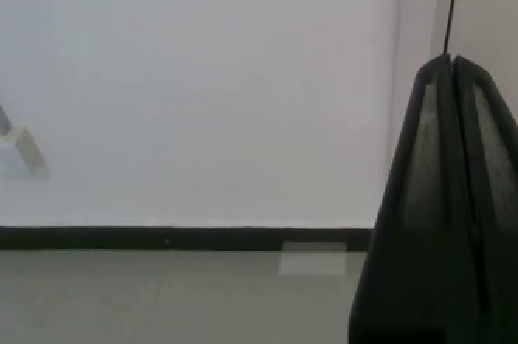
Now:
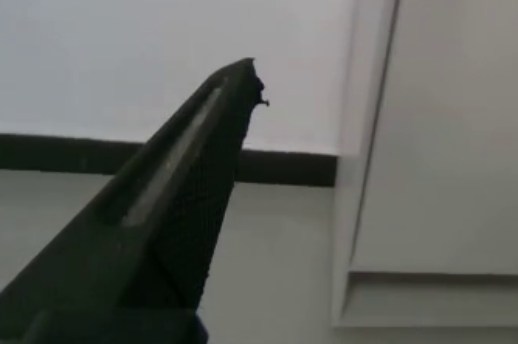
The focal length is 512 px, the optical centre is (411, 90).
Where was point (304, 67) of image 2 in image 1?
[348, 165]
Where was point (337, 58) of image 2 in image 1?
[377, 157]
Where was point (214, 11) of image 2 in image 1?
[267, 131]
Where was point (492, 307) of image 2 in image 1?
out of view
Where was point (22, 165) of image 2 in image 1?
[118, 246]
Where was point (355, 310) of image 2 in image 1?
out of view
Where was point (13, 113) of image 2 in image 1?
[107, 210]
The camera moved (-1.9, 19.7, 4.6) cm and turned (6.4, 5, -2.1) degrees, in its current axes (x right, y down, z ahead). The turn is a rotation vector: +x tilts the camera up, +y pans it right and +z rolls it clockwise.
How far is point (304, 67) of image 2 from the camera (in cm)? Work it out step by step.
In image 1: (348, 165)
Lens distortion: small
Without the rotation = (348, 165) rotated by (-6.4, -5, 2.1) degrees = (296, 223)
Disparity in y = 223 - 67 = 156 px
Pixels from centre = 223 - 90 = 133 px
Depth = (focal length * move down - pixels from centre * move ahead) / disparity = (512 * 19.7 - 133 * 4.6) / 156 = (10086.4 - 611.8) / 156 = 9474.6 / 156 = 60.7 cm
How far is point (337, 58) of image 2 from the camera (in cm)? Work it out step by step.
In image 1: (377, 157)
Lens distortion: small
Without the rotation = (377, 157) rotated by (-6.4, -5, 2.1) degrees = (327, 215)
Disparity in y = 215 - 58 = 157 px
Pixels from centre = 215 - 90 = 125 px
Depth = (focal length * move down - pixels from centre * move ahead) / disparity = (512 * 19.7 - 125 * 4.6) / 157 = (10086.4 - 575) / 157 = 9511.4 / 157 = 60.6 cm
